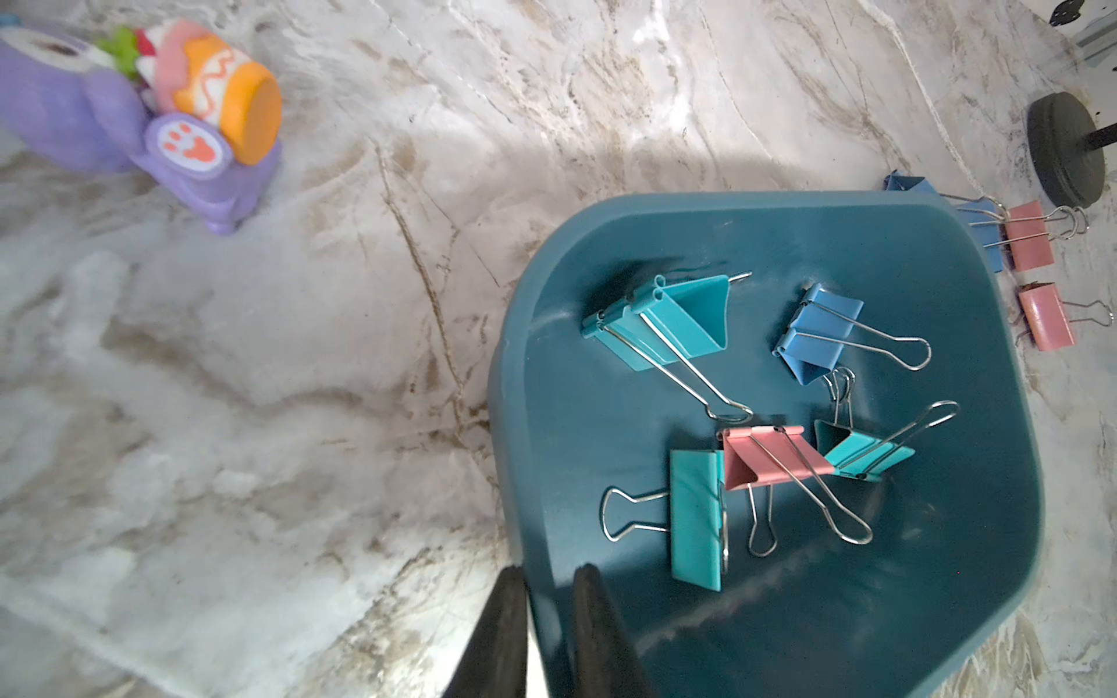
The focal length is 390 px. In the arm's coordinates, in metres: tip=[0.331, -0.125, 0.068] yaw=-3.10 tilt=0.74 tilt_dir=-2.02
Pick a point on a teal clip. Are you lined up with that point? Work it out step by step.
Teal clip: at (700, 522)
Going straight down, the gripper lands at: (493, 529)
Error right in the image ~ 0.080 m
Error up in the image ~ 0.000 m
Image right, in the arm's axes = (cos(yaw), sin(yaw)) = (cos(-3.10), sin(-3.10)) = (-0.999, -0.042)
Image up, in the arm's axes = (-sin(yaw), cos(yaw)) = (0.042, -0.999)
Move = error right * image right + error up * image up = 0.080 * (-0.999, -0.042) + 0.000 * (0.042, -0.999) = (-0.080, -0.003) m
Target = tip + move = (0.331, -0.125) + (-0.080, -0.003) = (0.251, -0.128) m
Distance to move = sqrt((-0.080)**2 + (-0.003)**2) = 0.080 m
Lined up (within 0.02 m)? 0.080 >= 0.02, so no
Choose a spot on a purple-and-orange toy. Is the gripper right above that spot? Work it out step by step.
Purple-and-orange toy: at (192, 127)
Going straight down, the gripper lands at: (493, 529)
Error right in the image ~ -0.087 m
Error up in the image ~ 0.102 m
Image right, in the arm's axes = (cos(yaw), sin(yaw)) = (cos(-3.10), sin(-3.10)) = (-0.999, -0.042)
Image up, in the arm's axes = (-sin(yaw), cos(yaw)) = (0.042, -0.999)
Move = error right * image right + error up * image up = -0.087 * (-0.999, -0.042) + 0.102 * (0.042, -0.999) = (0.091, -0.098) m
Target = tip + move = (0.331, -0.125) + (0.091, -0.098) = (0.422, -0.223) m
Distance to move = sqrt(0.091**2 + (-0.098)**2) = 0.134 m
Lined up (within 0.02 m)? 0.134 >= 0.02, so no
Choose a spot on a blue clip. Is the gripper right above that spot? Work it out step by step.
Blue clip: at (812, 342)
Going straight down, the gripper lands at: (493, 529)
Error right in the image ~ 0.156 m
Error up in the image ~ 0.075 m
Image right, in the arm's axes = (cos(yaw), sin(yaw)) = (cos(-3.10), sin(-3.10)) = (-0.999, -0.042)
Image up, in the arm's axes = (-sin(yaw), cos(yaw)) = (0.042, -0.999)
Move = error right * image right + error up * image up = 0.156 * (-0.999, -0.042) + 0.075 * (0.042, -0.999) = (-0.153, -0.081) m
Target = tip + move = (0.331, -0.125) + (-0.153, -0.081) = (0.178, -0.206) m
Distance to move = sqrt((-0.153)**2 + (-0.081)**2) = 0.173 m
Lined up (within 0.02 m)? 0.173 >= 0.02, so no
